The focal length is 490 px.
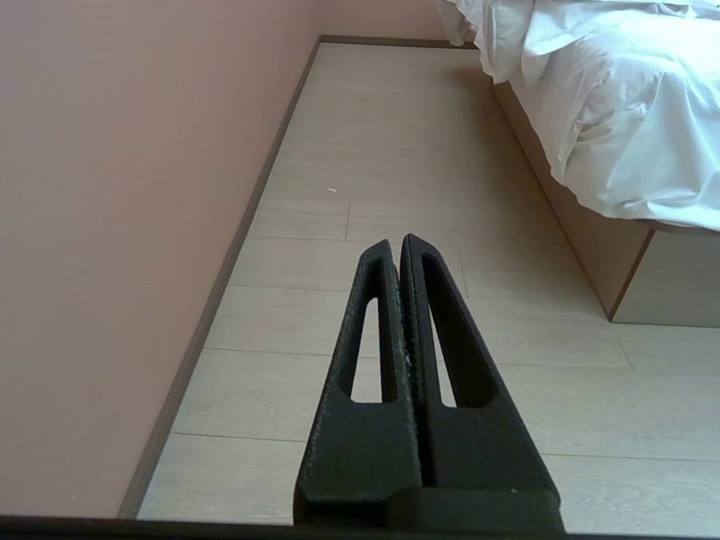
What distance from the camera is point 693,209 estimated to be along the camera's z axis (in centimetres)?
82.3

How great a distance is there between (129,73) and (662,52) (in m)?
0.77

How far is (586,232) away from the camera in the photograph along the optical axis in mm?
1175

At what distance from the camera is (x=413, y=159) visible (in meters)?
1.63

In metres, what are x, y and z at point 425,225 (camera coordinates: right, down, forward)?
(0.177, -0.122, 1.332)

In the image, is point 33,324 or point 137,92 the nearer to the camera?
point 33,324

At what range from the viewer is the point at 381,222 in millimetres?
1342

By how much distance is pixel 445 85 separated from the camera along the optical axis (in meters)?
2.20

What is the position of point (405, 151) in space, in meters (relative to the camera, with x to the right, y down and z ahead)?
(0.153, -0.405, 1.679)

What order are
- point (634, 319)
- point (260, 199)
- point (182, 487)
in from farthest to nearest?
point (260, 199) → point (634, 319) → point (182, 487)

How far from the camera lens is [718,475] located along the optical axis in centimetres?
80.2

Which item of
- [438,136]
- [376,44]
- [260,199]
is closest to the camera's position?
[260,199]

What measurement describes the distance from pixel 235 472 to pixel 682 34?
3.288 feet

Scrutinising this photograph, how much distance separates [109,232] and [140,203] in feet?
0.30

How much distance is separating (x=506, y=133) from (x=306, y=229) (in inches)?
37.14

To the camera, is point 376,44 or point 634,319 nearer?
point 634,319

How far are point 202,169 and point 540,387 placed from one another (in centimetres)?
76.9

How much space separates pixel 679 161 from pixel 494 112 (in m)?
1.28

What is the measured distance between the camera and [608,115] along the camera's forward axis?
78.8 centimetres

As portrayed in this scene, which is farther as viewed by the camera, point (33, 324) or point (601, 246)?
point (601, 246)

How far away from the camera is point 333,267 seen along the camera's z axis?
118.5cm

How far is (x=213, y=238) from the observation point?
3.336ft

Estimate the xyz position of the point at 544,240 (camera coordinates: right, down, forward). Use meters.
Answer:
(0.490, -0.079, 1.302)
